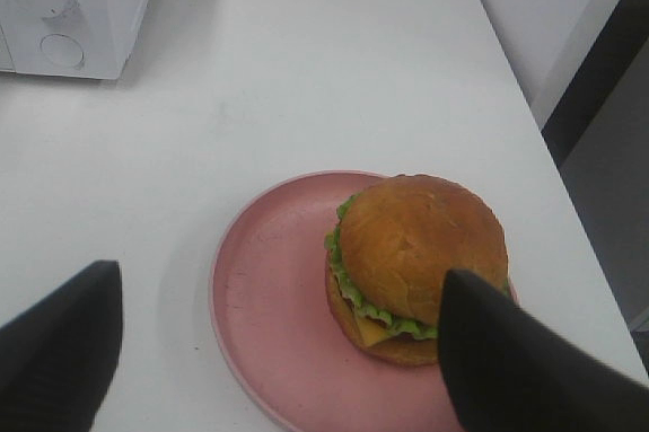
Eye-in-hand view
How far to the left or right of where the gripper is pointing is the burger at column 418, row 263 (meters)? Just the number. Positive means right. 0.065
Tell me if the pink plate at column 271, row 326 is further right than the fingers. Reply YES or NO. NO.
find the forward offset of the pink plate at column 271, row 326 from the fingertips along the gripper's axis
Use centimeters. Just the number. 19.9
